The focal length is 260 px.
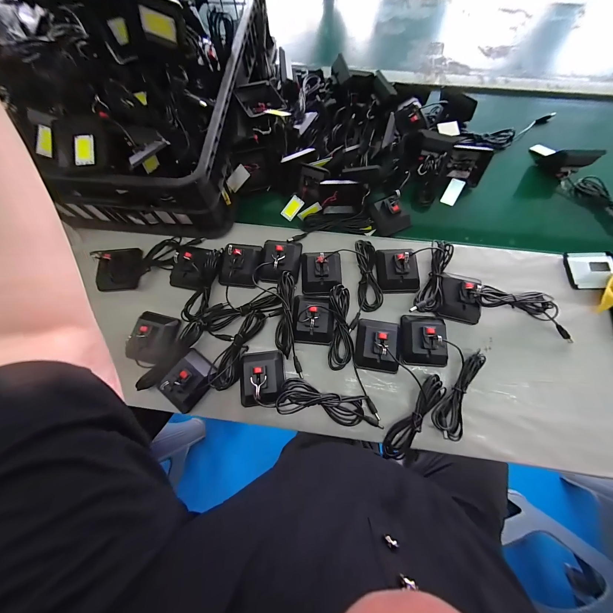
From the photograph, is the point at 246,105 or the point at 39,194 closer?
the point at 39,194

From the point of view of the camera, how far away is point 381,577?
18.8 centimetres

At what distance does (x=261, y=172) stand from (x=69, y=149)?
283 mm

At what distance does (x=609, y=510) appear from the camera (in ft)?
2.827

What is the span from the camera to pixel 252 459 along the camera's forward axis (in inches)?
40.45

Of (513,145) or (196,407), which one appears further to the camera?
(513,145)

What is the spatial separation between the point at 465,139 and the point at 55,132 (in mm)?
715

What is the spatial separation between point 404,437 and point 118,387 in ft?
1.179

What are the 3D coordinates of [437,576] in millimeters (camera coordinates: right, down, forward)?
(105, 216, 207)

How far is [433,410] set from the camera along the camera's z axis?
379 mm

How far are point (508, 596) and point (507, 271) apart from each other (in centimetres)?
42.6

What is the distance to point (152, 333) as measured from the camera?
0.408 metres

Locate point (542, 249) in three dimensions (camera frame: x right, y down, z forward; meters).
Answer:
(0.527, -0.128, 0.580)

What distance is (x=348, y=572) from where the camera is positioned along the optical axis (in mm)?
187

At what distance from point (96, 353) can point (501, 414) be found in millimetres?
509

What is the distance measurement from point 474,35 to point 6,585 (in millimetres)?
1109

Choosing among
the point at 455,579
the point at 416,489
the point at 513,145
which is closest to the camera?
the point at 455,579

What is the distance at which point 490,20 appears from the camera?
65.6 cm

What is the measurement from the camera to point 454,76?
0.592 m

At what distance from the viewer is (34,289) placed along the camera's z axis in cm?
22.2

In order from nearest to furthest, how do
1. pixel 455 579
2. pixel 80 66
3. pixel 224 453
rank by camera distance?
pixel 455 579 < pixel 80 66 < pixel 224 453

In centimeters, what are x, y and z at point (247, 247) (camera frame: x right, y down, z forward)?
(-10.3, -10.3, 44.6)

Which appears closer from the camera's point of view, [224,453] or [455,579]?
[455,579]
